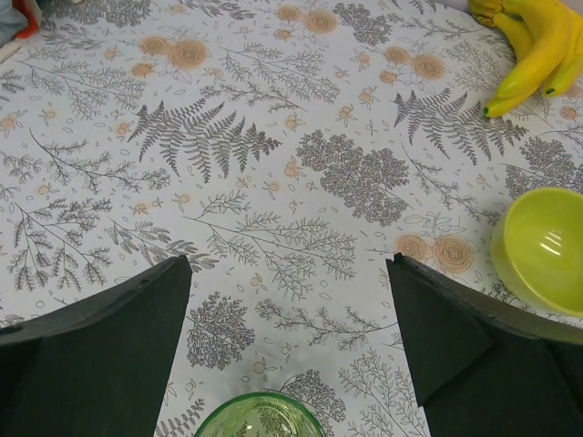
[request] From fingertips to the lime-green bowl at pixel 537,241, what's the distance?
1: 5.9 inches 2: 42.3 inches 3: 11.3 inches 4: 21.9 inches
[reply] 3: 11.3 inches
